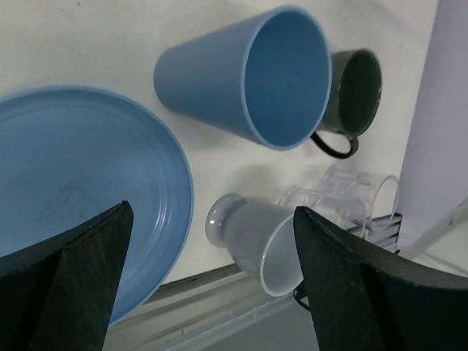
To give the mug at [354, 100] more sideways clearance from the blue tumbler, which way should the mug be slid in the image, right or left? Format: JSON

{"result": "right"}

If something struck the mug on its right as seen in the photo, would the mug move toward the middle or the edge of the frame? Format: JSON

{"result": "the middle"}

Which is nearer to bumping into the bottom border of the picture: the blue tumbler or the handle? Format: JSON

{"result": "the handle"}

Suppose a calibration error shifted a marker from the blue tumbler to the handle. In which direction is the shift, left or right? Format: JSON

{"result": "right"}

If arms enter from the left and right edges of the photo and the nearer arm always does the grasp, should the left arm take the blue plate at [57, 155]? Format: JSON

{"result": "yes"}

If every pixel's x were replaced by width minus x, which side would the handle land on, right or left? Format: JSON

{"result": "left"}

